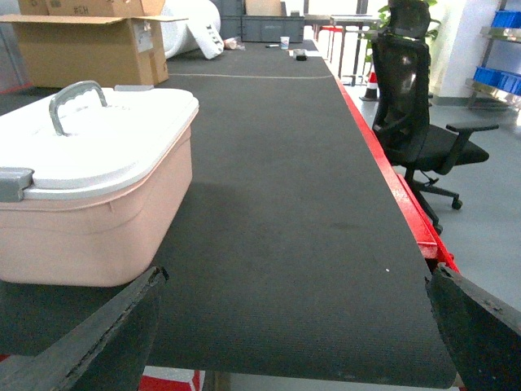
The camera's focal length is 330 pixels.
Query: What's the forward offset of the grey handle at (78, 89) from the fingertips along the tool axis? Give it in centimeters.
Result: 33.9 centimeters
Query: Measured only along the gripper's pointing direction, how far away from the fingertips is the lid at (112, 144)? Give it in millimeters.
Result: 244 millimeters
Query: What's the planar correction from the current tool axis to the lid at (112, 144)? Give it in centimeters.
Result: left by 17.2 centimeters, down by 4.8 centimeters
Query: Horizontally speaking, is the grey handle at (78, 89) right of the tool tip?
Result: no
